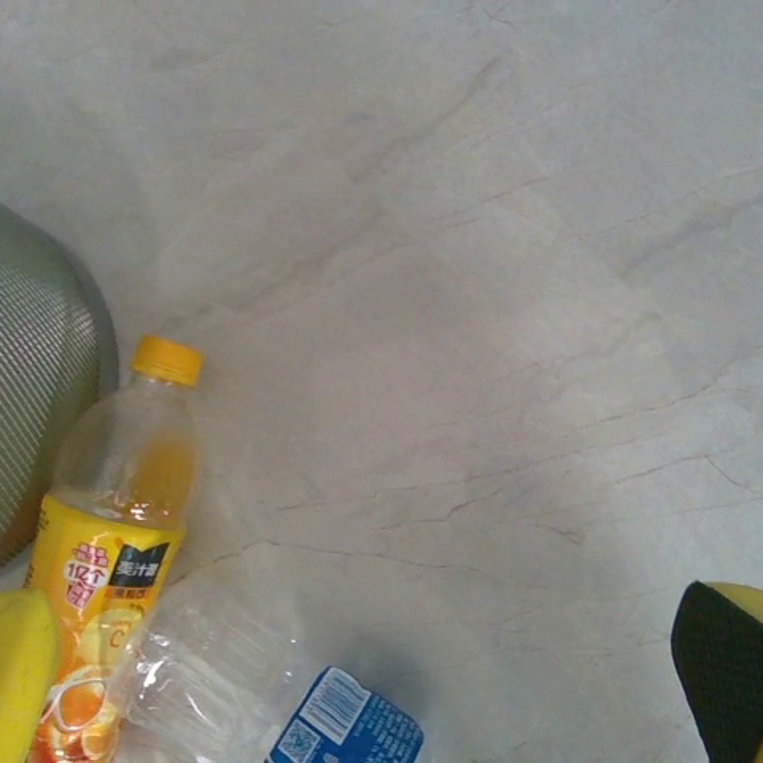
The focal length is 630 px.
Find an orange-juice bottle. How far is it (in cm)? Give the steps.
Position in the image: (110, 525)
Opposite edges: (36, 537), (169, 565)
Apparent size = sqrt((169 - 36)^2 + (565 - 537)^2) = 136 px
True size: about 5.6 cm
Depth = focal length * true size / apparent size = 630 * 5.6 / 136 = 25.9 cm
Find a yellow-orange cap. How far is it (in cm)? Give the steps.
Position in the image: (162, 358)
Opposite edges: (135, 349), (198, 370)
Apparent size = sqrt((198 - 135)^2 + (370 - 349)^2) = 66 px
True size: about 2.9 cm
Depth = focal length * true size / apparent size = 630 * 2.9 / 66 = 27.7 cm
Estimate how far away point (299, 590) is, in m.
0.293
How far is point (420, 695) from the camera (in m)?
0.275
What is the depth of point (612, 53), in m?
0.299
